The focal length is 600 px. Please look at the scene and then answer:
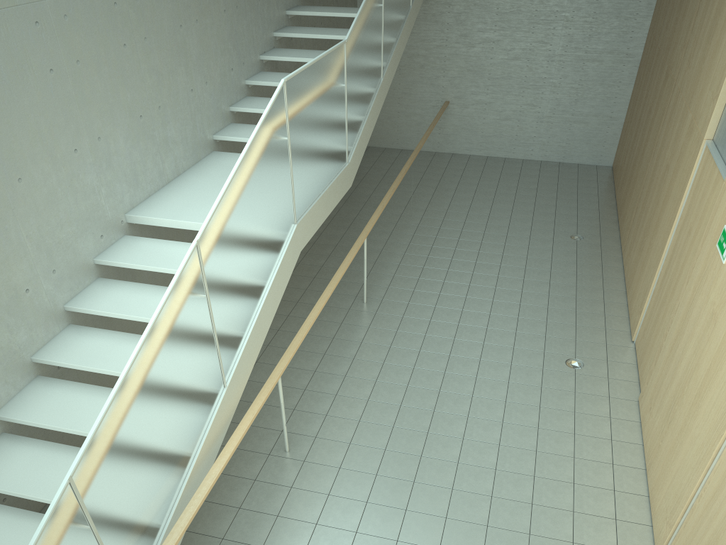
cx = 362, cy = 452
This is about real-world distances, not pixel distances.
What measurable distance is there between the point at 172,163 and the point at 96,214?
4.16 ft

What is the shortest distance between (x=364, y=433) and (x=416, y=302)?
2.46 m

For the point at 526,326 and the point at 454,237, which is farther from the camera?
the point at 454,237

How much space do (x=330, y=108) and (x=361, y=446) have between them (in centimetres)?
292

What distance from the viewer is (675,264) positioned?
18.0 ft

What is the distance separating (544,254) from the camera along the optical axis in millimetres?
8160

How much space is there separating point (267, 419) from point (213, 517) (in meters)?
1.23

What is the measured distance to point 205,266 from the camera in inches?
140

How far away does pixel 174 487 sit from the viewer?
12.0ft

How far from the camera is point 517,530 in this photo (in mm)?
4655

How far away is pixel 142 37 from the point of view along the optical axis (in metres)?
4.99

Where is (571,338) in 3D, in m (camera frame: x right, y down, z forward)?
(2.29, -1.27, 6.64)

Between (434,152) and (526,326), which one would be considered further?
(434,152)

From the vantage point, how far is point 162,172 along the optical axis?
220 inches

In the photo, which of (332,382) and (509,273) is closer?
(332,382)

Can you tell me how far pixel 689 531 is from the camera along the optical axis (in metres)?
3.96

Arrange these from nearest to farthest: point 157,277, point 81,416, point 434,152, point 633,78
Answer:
1. point 81,416
2. point 157,277
3. point 633,78
4. point 434,152

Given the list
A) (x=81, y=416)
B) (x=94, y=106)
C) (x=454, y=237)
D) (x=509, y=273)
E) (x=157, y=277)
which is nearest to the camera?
(x=81, y=416)

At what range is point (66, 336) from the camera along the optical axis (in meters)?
4.62

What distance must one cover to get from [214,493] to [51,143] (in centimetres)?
278

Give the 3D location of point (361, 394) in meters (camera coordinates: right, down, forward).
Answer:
(-0.02, -0.58, 5.91)

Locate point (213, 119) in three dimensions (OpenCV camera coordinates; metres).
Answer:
(-1.56, -3.49, 6.31)

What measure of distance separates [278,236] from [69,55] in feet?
6.18
